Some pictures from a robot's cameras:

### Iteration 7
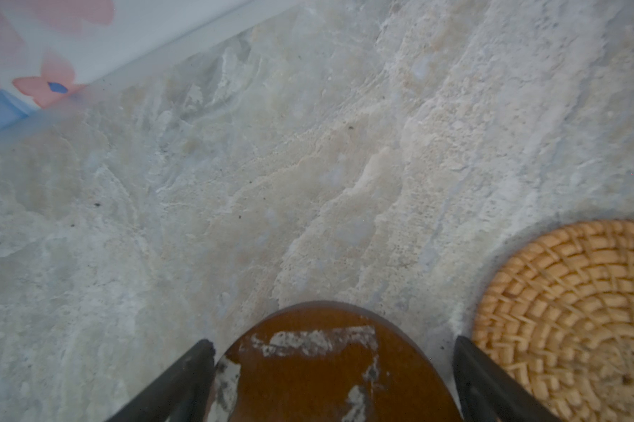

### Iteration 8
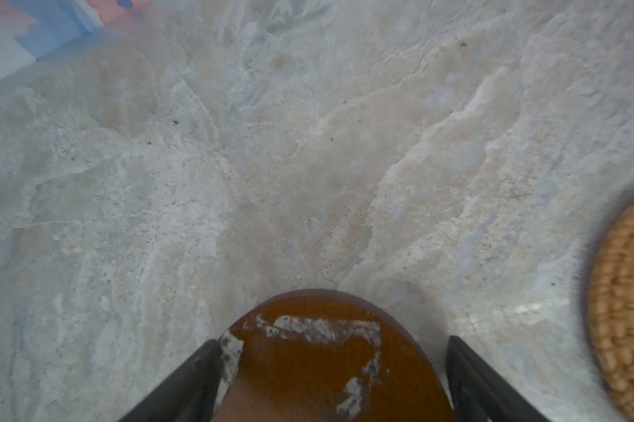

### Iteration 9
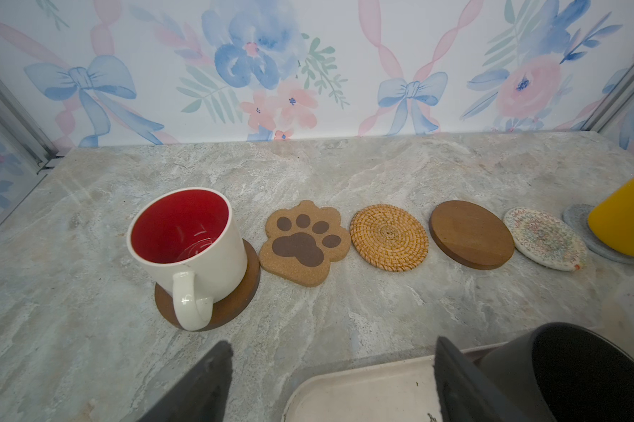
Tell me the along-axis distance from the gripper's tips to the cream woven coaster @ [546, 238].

The cream woven coaster @ [546, 238] is 0.223 m ahead.

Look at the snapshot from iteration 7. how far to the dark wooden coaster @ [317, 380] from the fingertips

That's about 0.013 m.

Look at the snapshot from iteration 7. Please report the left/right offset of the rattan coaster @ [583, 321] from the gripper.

That's 0.097 m to the right.

